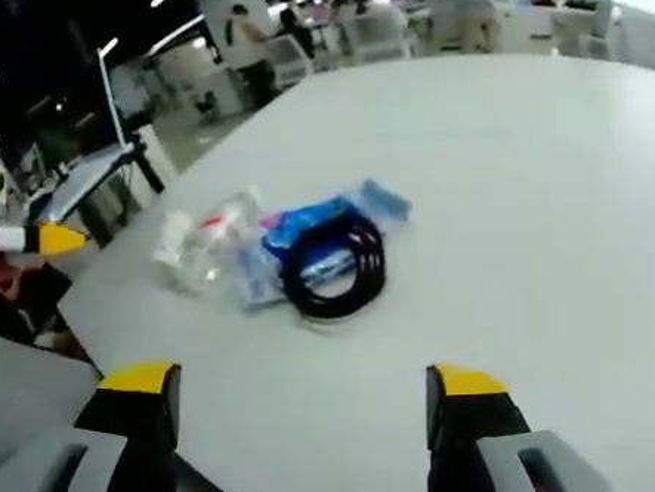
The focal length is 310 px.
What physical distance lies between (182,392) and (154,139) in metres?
2.025

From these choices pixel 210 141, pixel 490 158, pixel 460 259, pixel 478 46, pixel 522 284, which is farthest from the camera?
pixel 210 141

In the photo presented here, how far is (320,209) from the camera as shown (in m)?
0.392

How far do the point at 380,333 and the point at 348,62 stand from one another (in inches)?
146.91

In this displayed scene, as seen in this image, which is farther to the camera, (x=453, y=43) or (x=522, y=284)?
(x=453, y=43)

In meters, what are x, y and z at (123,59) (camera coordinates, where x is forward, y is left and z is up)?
(3.846, 3.489, 3.202)

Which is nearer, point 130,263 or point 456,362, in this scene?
point 456,362

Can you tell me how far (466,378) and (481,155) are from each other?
410 mm

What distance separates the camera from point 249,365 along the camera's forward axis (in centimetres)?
28.0

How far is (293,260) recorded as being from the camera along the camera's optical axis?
326mm

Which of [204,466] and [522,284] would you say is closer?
[204,466]

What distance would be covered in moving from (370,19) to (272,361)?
2768mm

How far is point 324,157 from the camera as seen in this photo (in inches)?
21.55

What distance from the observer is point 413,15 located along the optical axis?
245.9 cm

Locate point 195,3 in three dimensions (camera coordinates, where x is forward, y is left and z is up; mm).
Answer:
(3563, 2029, 3880)

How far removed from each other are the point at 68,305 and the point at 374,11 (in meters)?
2.788

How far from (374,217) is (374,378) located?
0.185 metres

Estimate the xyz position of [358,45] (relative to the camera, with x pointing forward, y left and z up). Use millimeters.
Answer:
(2345, -316, 1758)

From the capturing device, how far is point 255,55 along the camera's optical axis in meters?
2.690

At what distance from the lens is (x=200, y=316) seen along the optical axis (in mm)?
344

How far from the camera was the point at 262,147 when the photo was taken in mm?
681

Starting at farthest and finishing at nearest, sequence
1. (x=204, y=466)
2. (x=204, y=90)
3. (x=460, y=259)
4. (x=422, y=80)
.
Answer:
(x=204, y=90)
(x=422, y=80)
(x=460, y=259)
(x=204, y=466)

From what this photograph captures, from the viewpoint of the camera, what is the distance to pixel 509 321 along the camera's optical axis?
23.3 centimetres
